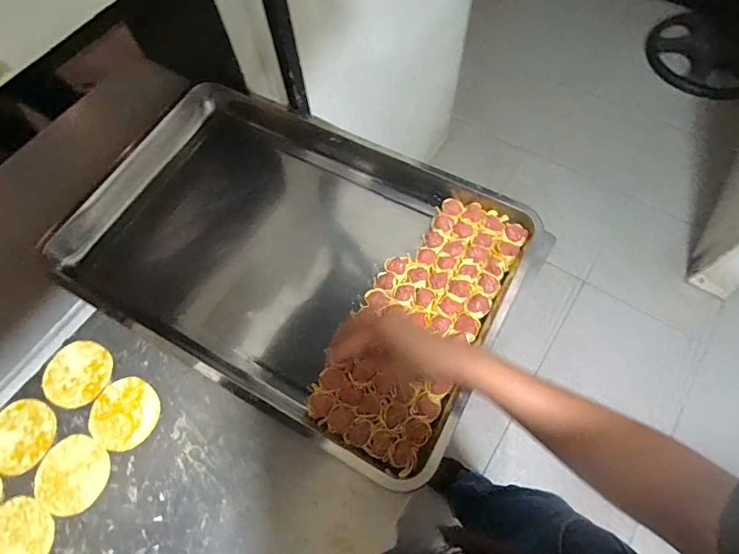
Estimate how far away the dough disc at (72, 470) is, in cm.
51.2
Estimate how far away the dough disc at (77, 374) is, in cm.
55.9
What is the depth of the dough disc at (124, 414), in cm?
53.9
